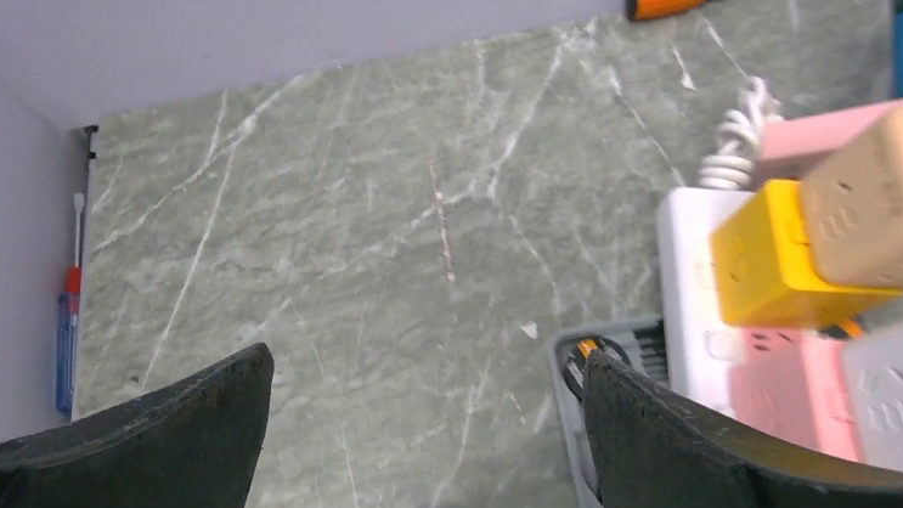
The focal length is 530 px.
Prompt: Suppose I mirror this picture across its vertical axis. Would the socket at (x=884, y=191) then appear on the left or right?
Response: Left.

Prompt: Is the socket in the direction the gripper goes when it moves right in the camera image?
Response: Yes.

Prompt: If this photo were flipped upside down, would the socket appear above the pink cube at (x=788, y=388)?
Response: No.

